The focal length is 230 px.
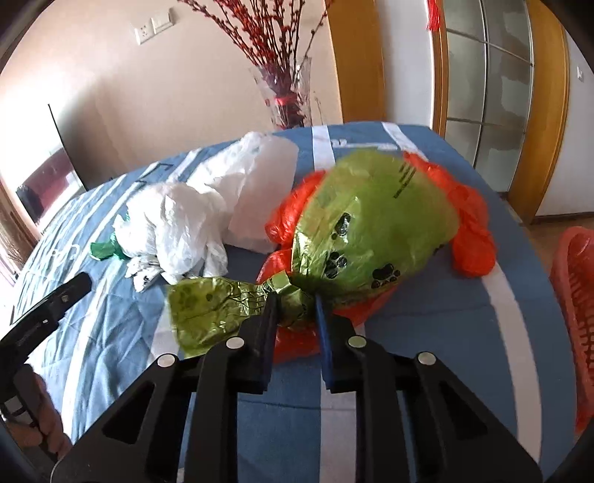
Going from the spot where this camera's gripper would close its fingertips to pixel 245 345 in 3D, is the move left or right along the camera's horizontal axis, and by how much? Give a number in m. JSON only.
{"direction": "left", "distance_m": 0.020}

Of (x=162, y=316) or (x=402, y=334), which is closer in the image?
(x=402, y=334)

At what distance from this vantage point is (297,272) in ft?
0.41

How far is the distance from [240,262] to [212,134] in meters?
0.80

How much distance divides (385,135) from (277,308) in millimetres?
352

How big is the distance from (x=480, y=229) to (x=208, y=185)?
0.24 metres

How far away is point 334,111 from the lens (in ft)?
2.35

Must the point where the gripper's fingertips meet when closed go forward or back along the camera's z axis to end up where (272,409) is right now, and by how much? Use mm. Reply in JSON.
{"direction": "back", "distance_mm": 20}

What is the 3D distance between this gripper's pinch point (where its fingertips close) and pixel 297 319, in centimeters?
1.7

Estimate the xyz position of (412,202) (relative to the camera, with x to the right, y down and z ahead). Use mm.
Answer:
(69, -23, 123)

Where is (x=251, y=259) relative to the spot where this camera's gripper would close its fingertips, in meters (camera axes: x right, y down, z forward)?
(-0.039, -0.021, 0.065)

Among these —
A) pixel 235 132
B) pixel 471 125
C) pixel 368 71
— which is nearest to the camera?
pixel 368 71

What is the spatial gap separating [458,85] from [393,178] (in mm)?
1264

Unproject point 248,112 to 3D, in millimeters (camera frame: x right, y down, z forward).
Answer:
(-178, -478, 734)

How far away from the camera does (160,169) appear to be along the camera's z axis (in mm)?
421

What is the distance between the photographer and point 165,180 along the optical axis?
1.204 ft

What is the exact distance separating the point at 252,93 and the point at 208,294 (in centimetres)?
78.8

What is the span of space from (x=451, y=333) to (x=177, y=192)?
0.718 feet

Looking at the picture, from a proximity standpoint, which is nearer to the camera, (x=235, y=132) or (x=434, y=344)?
(x=434, y=344)

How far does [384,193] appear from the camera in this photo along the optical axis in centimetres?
12.3

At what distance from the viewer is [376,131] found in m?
0.35

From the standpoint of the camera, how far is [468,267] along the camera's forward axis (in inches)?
5.44

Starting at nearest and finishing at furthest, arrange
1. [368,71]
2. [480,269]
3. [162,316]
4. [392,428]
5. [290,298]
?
1. [392,428]
2. [290,298]
3. [480,269]
4. [162,316]
5. [368,71]

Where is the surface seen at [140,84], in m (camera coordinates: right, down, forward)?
(-0.630, -0.635, 0.596)

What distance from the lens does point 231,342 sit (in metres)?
0.08

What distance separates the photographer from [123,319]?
0.17 metres
